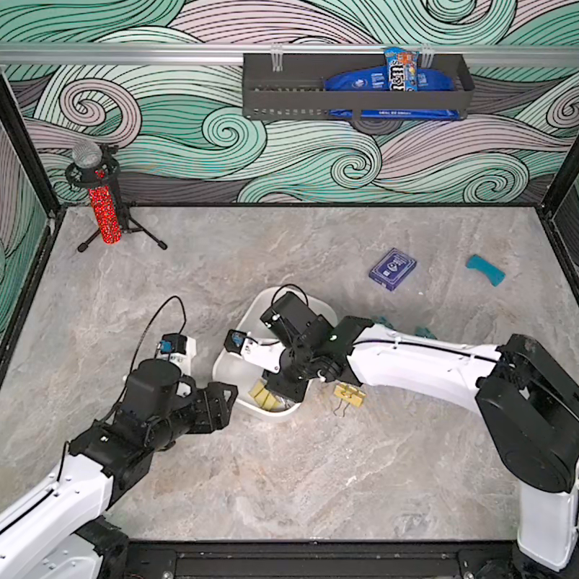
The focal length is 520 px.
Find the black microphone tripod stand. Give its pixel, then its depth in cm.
(104, 175), 95.5 cm
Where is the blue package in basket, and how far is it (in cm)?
(403, 72), 91.8 cm
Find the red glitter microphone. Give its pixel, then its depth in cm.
(107, 221), 104.7 cm
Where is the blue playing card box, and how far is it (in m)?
(390, 270), 1.090 m
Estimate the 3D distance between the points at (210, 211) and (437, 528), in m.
0.785
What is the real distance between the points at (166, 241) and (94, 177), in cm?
25.1
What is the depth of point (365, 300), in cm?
106.8
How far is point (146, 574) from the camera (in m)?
0.746
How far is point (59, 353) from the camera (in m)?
0.991
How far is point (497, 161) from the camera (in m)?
1.191
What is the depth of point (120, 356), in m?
0.988
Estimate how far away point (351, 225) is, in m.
1.204
